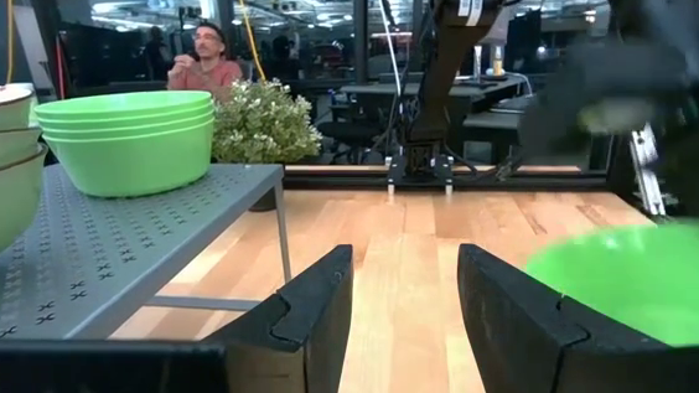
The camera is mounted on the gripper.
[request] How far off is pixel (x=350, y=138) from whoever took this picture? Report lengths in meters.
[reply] Around 1.705 meters.
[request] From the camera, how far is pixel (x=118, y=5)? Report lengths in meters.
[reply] Around 3.082 meters.
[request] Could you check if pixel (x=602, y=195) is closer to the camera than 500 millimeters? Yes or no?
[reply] No.
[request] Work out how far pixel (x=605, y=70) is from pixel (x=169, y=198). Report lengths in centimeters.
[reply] Around 28.5 centimeters.
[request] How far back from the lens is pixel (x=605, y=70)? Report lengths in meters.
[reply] Around 0.156 meters.
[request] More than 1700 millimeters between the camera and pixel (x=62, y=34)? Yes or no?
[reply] Yes.
